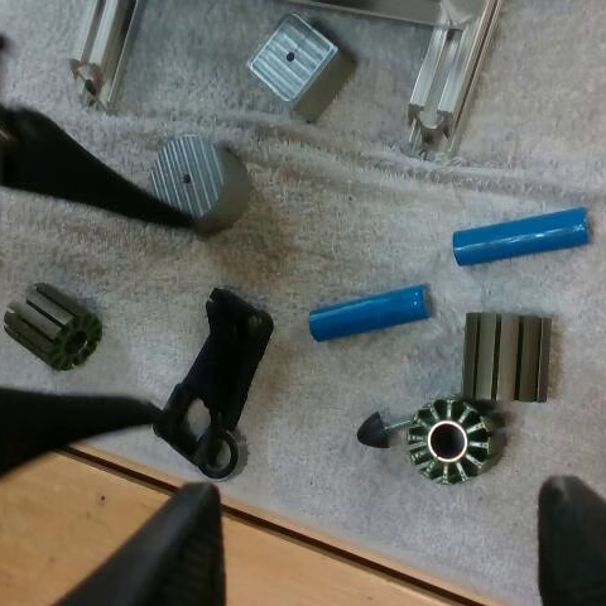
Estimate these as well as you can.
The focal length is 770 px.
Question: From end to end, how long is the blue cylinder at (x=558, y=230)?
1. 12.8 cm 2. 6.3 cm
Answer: 2. 6.3 cm

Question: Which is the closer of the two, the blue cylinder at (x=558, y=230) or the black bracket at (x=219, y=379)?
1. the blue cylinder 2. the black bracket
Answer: 1. the blue cylinder

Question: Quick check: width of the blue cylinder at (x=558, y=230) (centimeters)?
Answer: 1.7 cm.

